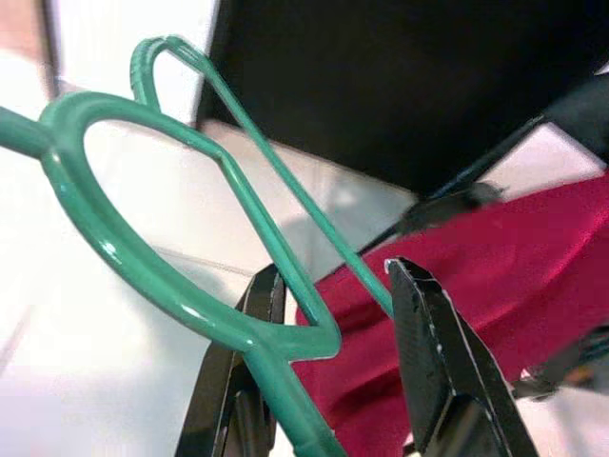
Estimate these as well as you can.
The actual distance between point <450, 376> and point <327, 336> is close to 3 centimetres.
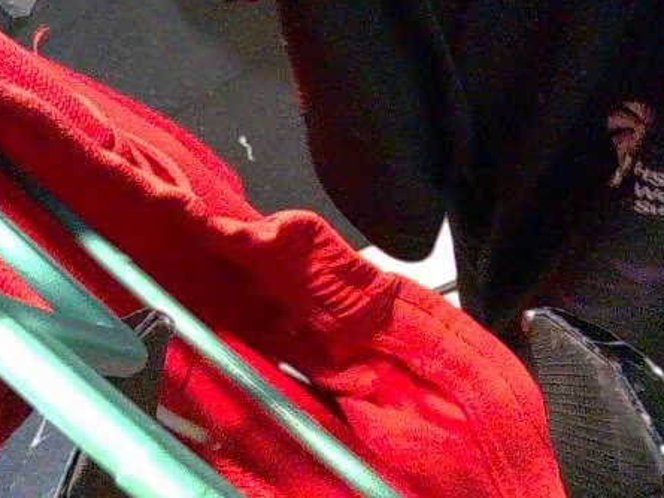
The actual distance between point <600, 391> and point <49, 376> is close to 7 centimetres.
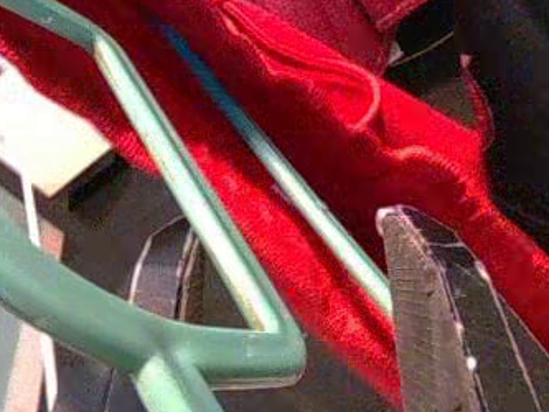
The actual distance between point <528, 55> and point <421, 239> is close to 23 centimetres.
